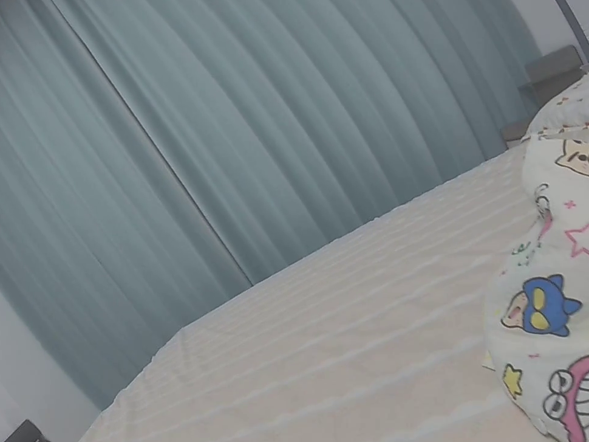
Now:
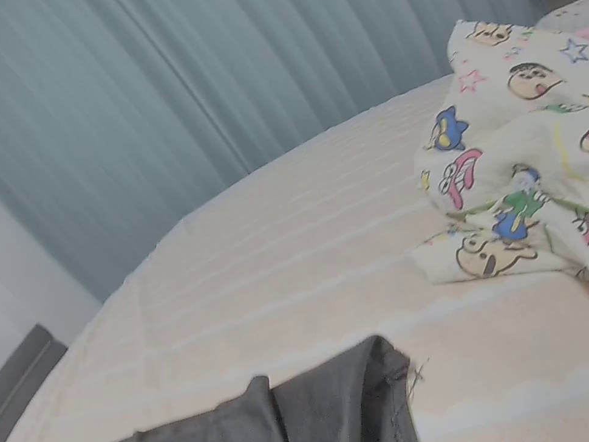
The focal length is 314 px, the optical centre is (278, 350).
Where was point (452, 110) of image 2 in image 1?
[556, 280]
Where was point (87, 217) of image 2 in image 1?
[86, 317]
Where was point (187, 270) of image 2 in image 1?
[179, 422]
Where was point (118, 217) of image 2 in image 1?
[117, 320]
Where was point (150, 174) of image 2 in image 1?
[151, 280]
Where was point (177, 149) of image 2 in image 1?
[178, 256]
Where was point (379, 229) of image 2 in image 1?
[442, 441]
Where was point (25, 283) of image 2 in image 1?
[19, 377]
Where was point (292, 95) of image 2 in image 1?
[294, 205]
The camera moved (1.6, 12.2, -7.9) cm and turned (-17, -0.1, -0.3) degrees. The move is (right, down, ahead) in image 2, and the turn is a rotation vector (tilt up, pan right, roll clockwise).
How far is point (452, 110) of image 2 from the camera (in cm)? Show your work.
In image 1: (556, 280)
Lens distortion: too large to triangulate
Estimated depth ≈ 20.3 cm
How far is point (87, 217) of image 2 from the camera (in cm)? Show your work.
In image 1: (86, 317)
Lens distortion: too large to triangulate
Estimated depth ≈ 176.7 cm
